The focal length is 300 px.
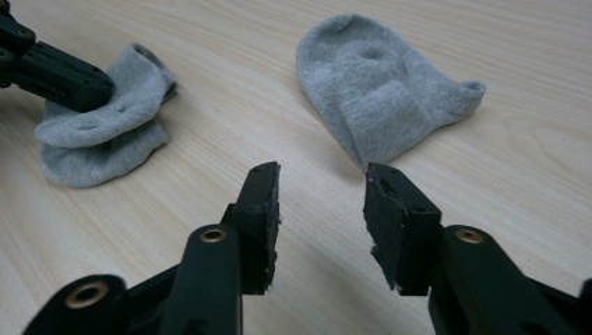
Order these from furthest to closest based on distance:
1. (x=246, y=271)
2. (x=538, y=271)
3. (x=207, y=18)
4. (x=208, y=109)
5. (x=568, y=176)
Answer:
(x=207, y=18) → (x=208, y=109) → (x=568, y=176) → (x=538, y=271) → (x=246, y=271)

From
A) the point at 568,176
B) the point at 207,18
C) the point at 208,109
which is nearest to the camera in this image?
the point at 568,176

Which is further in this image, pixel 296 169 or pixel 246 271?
pixel 296 169

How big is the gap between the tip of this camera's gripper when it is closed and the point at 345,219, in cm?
3.7

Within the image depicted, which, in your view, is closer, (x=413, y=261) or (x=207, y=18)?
(x=413, y=261)

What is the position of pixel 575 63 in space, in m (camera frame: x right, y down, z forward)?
(0.174, -0.064, 0.187)

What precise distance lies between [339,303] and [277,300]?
1.01 inches

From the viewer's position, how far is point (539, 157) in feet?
0.498

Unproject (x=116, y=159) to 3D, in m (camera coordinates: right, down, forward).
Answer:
(-0.097, -0.004, 0.163)

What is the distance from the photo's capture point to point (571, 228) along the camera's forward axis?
0.131m

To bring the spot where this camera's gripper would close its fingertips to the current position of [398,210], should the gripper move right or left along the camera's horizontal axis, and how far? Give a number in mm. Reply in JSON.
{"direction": "right", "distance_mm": 17}

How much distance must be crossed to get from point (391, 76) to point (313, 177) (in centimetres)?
6.2

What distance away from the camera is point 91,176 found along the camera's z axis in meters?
0.163

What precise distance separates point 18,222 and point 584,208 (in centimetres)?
27.3

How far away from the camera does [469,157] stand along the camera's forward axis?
0.155 metres

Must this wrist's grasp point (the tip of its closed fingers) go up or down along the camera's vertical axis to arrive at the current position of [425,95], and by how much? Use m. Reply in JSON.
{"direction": "up", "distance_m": 0.046}

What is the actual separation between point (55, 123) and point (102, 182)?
1.72 inches

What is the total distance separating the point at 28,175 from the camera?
0.173 m

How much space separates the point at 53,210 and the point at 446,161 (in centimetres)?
20.6

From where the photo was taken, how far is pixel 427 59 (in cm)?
20.1

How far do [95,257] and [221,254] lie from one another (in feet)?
0.379

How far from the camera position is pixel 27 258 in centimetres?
14.4

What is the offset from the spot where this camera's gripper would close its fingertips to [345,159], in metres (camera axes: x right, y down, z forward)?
(0.018, -0.010, 0.048)

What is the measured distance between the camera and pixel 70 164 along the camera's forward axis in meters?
0.167

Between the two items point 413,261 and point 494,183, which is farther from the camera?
point 494,183

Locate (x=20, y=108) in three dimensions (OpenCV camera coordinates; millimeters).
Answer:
(-188, -40, 206)

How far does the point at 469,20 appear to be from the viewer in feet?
0.726
